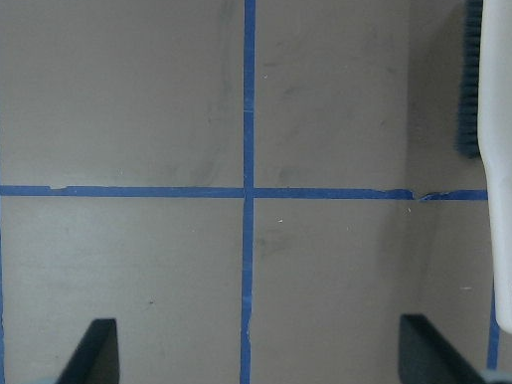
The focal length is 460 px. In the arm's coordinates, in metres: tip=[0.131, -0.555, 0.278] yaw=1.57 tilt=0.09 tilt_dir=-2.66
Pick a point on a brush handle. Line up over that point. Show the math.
Brush handle: at (508, 3)
Where the gripper would land: (247, 216)
Gap right in the image: about 0.209 m
Gap up in the image: about 0.176 m
Image right, in the arm's axes = (cos(yaw), sin(yaw)) = (cos(1.57), sin(1.57)) = (0.001, 1.000)
Image up, in the arm's axes = (-sin(yaw), cos(yaw)) = (-1.000, 0.001)
Move = gap right * image right + gap up * image up = 0.209 * (0.001, 1.000) + 0.176 * (-1.000, 0.001) = (-0.176, 0.209) m
Target = tip + move = (0.131, -0.555) + (-0.176, 0.209) = (-0.045, -0.346) m
Length of the move = sqrt((-0.176)^2 + 0.209^2) = 0.273 m
Already lined up (within 0.02 m)? 0.273 >= 0.02, so no
